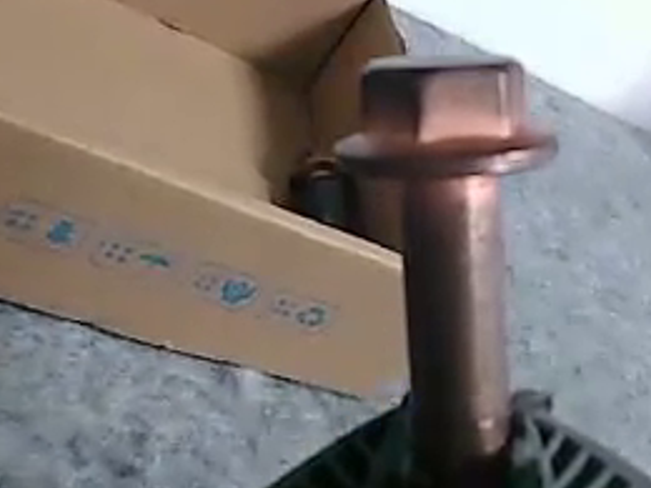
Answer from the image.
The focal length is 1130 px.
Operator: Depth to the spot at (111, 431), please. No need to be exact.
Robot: Its depth is about 0.27 metres.
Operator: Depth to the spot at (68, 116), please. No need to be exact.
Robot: Its depth is about 0.34 metres.
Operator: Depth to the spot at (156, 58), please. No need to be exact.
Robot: Its depth is about 0.38 metres.
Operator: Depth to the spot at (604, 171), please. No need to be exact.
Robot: Its depth is about 0.55 metres.
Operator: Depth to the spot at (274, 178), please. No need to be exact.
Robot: Its depth is about 0.37 metres.
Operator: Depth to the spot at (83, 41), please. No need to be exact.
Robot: Its depth is about 0.37 metres.
